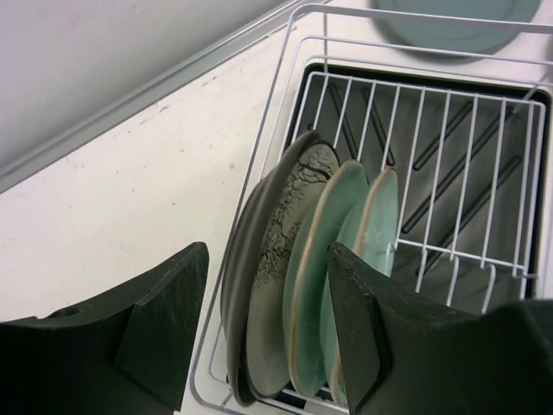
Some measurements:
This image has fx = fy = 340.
Along the viewing direction, how far away is the point at <149, 14> (inches)? Answer: about 18.6 in
Which one is closer up, the point at <377, 374> or the point at <111, 33>? Answer: the point at <377, 374>
Can you tell if the point at <107, 273> is more than 11 in away from the camera? Write 1 for yes and 0 for no. Answer: 1
Depth comparison between the point at <235, 304> and the point at <526, 293>: which is farther? Answer: the point at <526, 293>
what depth is the point at <64, 344> at
In inches, please. Answer: about 2.1 in
What's the spatial distance between the point at <526, 293> and the point at <64, 344> (inches)? Answer: about 16.5 in
Distance from the point at <235, 304> to the point at <149, 14> (inches)? Answer: about 18.3 in
